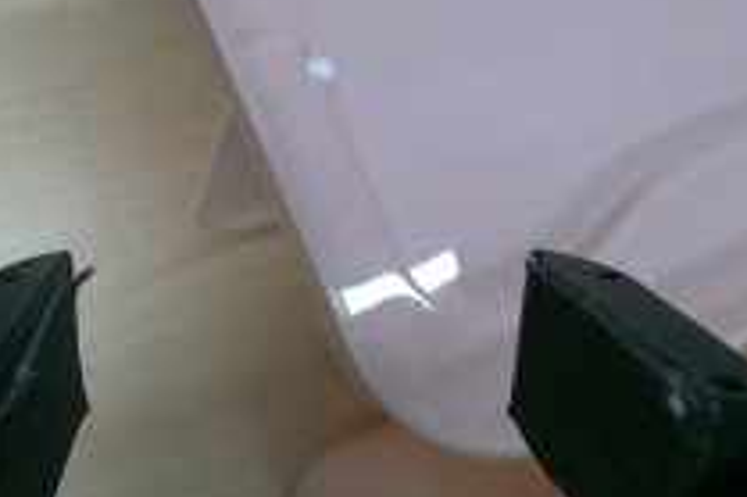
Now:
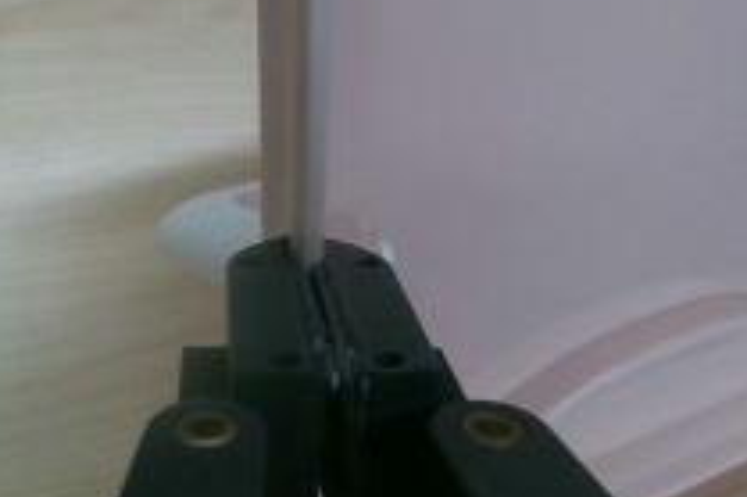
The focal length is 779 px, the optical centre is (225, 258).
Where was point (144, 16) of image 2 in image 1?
out of view
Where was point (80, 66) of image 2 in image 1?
out of view
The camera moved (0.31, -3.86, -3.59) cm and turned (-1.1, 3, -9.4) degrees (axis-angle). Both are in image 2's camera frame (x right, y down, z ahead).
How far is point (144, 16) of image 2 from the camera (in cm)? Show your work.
Same point in image 1: out of view, so can't triangulate
Estimated depth: about 28.2 cm
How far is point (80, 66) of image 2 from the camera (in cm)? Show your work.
Same point in image 1: out of view, so can't triangulate
Estimated depth: about 27.4 cm
